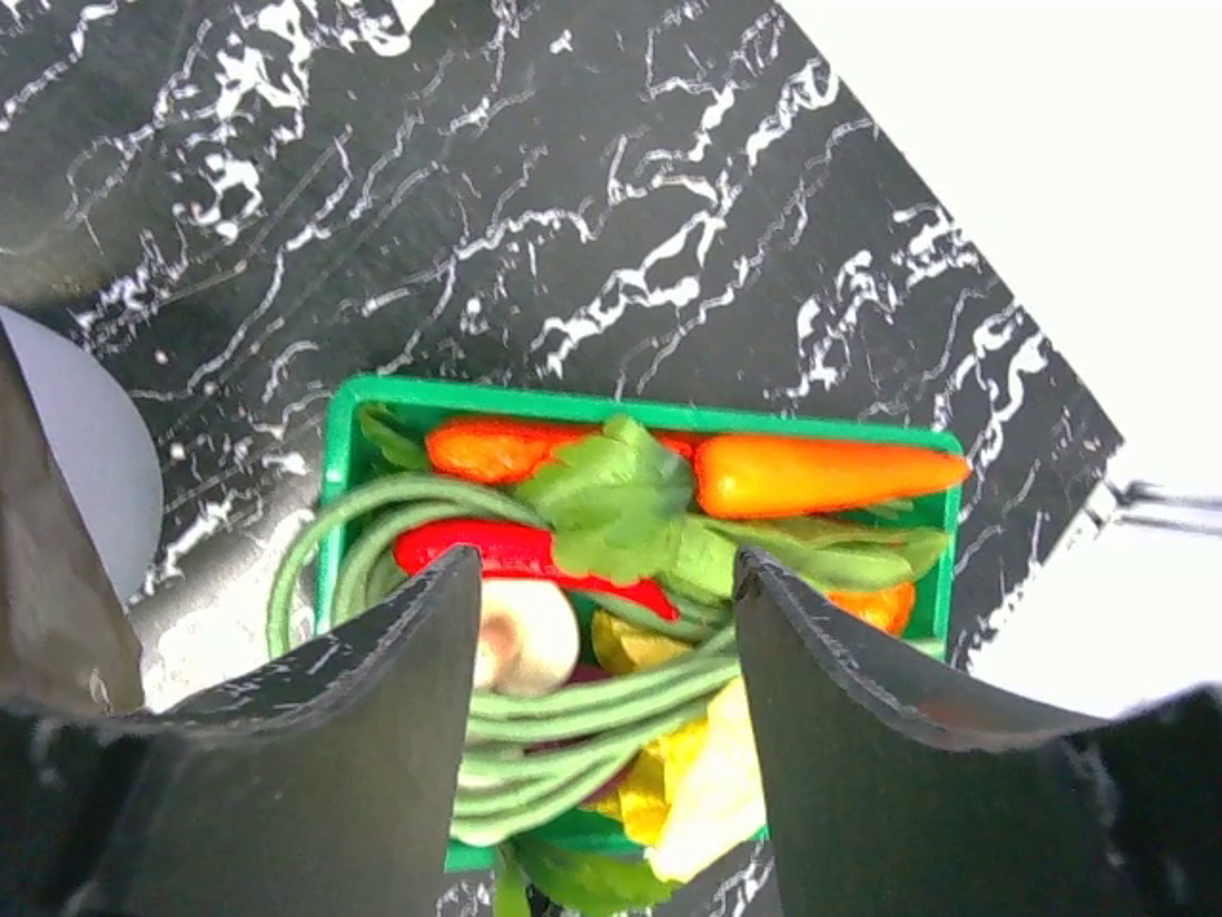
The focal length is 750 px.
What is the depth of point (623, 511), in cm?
39.1
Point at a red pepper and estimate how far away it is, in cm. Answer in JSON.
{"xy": [516, 553], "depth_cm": 37.9}
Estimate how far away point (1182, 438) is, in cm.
56.0
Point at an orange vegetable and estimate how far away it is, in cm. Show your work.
Position in the image: (753, 476)
Edges: (832, 442), (832, 511)
Size in pixels = 511 - 442 = 69 px
Actual size ≈ 3.9 cm
Depth = focal length × actual size / size in pixels = 750 × 3.9 / 69 = 42.4 cm
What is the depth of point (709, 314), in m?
0.475
